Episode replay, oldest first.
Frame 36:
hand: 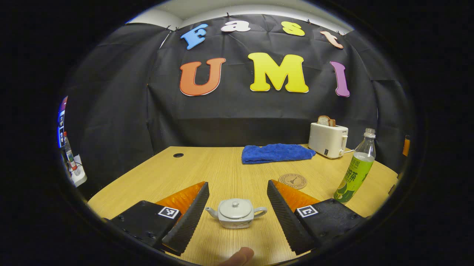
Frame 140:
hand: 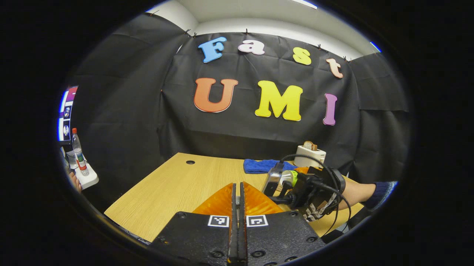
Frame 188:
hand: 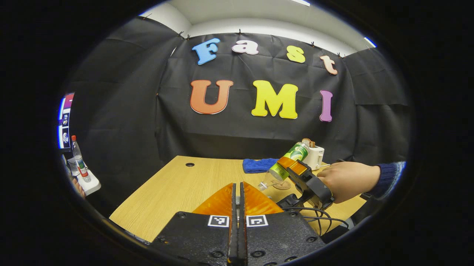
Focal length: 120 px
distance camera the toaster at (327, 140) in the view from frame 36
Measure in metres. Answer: 0.399
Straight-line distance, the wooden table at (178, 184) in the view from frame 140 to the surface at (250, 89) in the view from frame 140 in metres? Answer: 0.776
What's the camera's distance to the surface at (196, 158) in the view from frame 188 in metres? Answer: 0.762
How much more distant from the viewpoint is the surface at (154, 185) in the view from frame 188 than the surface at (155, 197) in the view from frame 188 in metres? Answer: 0.068
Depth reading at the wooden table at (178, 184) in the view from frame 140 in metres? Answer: 0.383
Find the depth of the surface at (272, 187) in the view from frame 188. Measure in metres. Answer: 0.436
